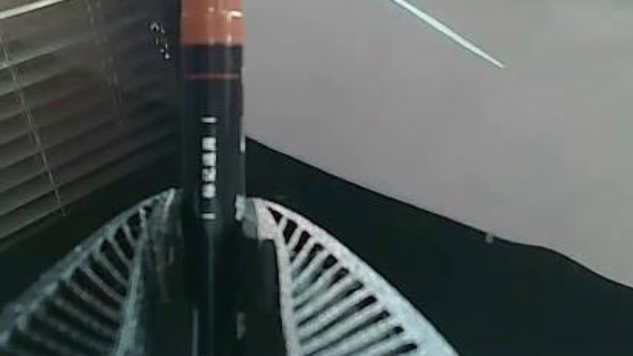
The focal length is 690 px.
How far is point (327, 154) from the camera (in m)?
0.690
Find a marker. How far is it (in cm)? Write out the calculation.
Pixel: (212, 160)
Edges: (181, 179), (242, 179)
Size in pixels = 242 - 181 = 61 px
True size: about 1.2 cm
Depth = focal length * true size / size in pixels = 690 * 1.2 / 61 = 13.6 cm
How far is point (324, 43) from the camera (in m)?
0.597
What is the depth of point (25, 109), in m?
0.678
